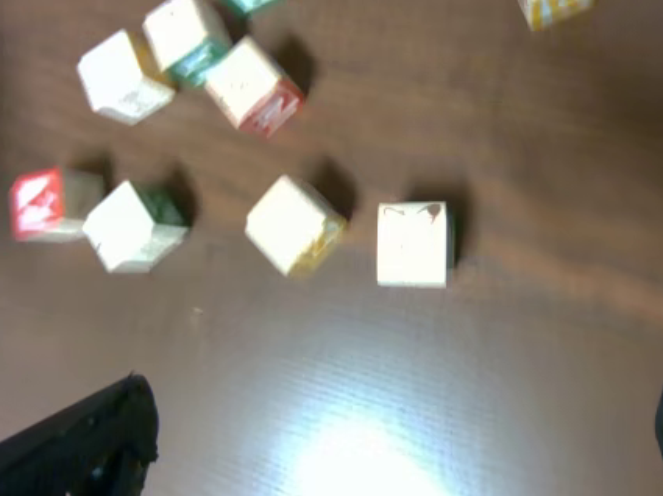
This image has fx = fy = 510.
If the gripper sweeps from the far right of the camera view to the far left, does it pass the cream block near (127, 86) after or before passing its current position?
after
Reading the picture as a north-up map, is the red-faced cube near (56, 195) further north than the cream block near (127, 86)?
no
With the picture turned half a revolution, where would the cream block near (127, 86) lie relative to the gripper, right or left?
right
